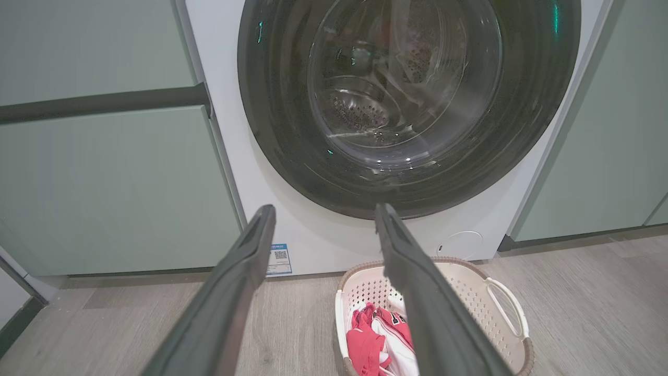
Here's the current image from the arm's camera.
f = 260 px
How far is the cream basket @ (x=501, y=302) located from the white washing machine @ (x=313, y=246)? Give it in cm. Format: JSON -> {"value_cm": 38.3}
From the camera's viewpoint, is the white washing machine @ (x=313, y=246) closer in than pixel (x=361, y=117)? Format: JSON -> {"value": false}
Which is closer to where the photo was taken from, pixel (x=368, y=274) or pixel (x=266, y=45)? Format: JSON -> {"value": "pixel (x=266, y=45)"}
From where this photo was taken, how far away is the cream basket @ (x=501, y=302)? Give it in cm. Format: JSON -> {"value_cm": 44.8}
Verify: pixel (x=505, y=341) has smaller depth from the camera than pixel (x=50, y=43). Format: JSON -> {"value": false}
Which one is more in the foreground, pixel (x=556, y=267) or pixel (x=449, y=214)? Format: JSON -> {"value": "pixel (x=449, y=214)"}
